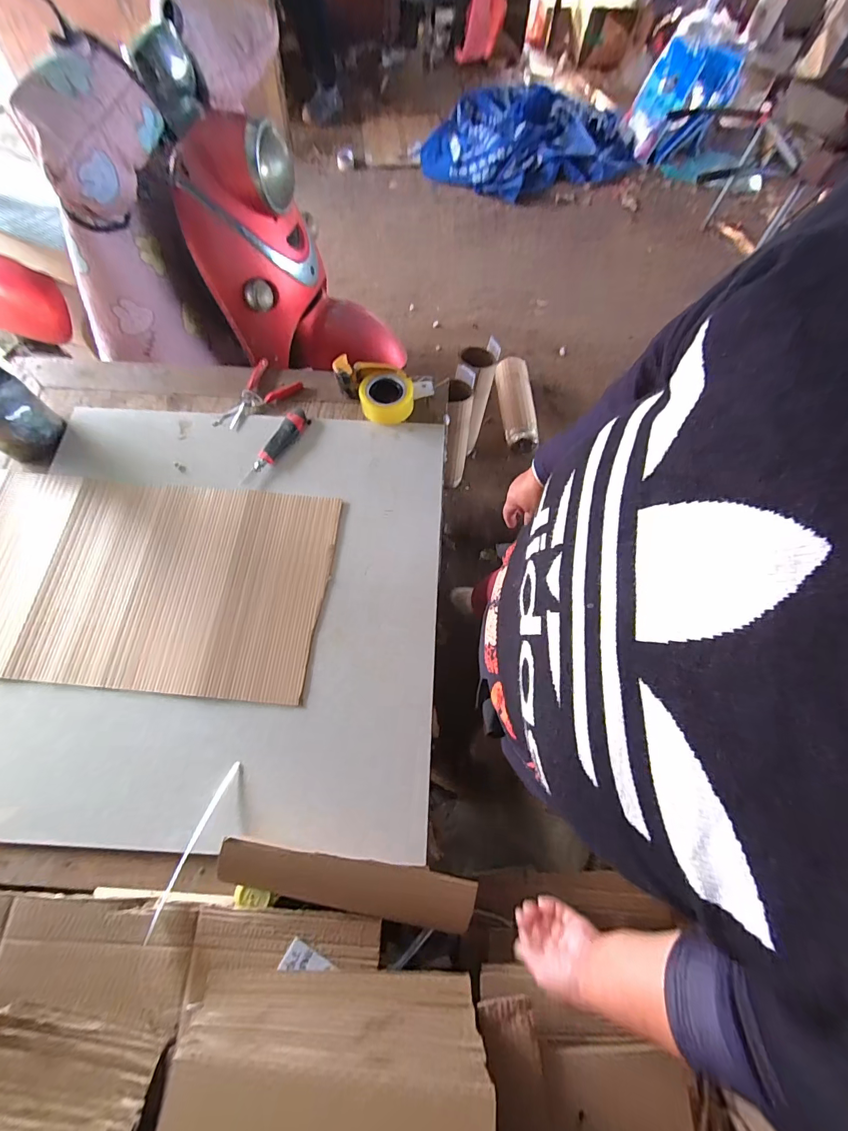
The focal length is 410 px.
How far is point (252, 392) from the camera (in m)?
0.915
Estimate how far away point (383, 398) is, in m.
0.887
